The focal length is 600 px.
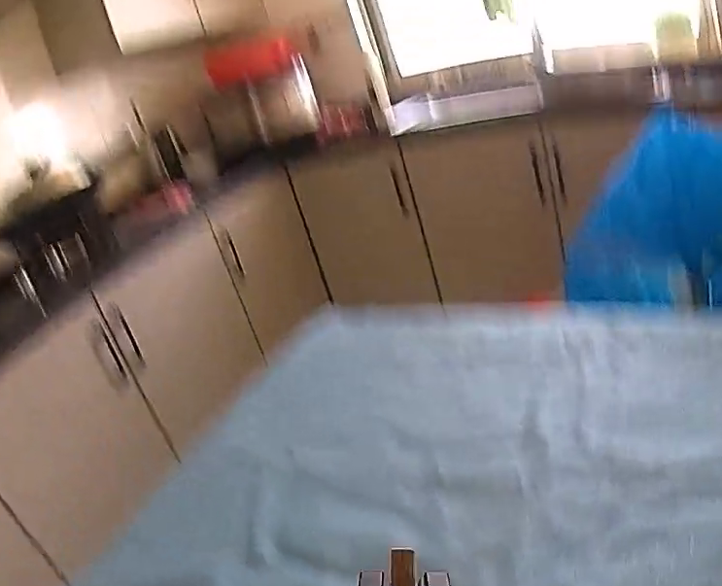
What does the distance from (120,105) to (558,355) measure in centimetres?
181.1

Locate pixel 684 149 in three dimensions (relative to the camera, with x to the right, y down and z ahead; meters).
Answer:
(0.392, -0.200, 0.654)

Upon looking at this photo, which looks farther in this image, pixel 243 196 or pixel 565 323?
pixel 243 196

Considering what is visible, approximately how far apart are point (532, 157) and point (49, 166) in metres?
1.159

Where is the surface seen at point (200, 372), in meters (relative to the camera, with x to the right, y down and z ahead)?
(-0.375, 0.176, 1.354)

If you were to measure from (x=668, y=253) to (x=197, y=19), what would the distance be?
1639 millimetres

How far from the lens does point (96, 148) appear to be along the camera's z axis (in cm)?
175.3

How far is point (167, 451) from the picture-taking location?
4.053 feet

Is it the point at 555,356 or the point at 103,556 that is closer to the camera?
the point at 103,556

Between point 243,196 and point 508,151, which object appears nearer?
point 508,151

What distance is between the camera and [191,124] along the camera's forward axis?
2095 millimetres

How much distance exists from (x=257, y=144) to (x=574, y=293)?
1204 millimetres

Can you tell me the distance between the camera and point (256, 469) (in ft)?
1.476

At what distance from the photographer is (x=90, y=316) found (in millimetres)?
1096

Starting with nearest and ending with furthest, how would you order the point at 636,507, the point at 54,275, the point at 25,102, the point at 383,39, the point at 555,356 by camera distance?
the point at 636,507 → the point at 555,356 → the point at 54,275 → the point at 25,102 → the point at 383,39

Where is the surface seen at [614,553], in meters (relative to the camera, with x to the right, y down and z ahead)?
(0.141, 0.138, 0.284)

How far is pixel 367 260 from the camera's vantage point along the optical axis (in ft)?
5.693

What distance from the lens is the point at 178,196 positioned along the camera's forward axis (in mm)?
1461

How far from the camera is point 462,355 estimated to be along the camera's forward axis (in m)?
0.524

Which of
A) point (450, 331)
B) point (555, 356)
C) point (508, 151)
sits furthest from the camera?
point (508, 151)

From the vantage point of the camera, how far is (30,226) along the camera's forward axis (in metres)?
1.233

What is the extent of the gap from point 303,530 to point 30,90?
170.2cm

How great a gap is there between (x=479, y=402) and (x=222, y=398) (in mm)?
1062
